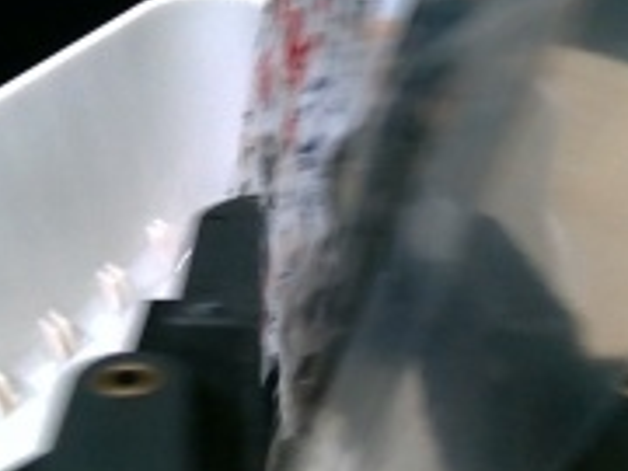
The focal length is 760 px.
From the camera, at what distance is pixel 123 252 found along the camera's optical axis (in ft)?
0.915

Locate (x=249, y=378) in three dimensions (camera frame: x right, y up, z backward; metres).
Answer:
(-0.007, -0.015, -0.079)

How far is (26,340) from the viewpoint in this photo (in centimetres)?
25.2

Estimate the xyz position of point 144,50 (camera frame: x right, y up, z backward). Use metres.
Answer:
(-0.060, 0.065, -0.262)

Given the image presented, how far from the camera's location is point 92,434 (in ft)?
0.212

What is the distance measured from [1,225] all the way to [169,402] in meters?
0.186

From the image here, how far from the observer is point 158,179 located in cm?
28.4

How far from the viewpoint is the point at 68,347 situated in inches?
10.24

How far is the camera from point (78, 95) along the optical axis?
24.5 centimetres

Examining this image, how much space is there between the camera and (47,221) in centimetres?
24.7

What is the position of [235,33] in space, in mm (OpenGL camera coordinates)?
(-29, 74, -272)

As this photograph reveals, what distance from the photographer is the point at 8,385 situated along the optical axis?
0.809ft

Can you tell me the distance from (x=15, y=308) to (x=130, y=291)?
1.76 inches

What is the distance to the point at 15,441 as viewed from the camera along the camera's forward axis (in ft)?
0.790
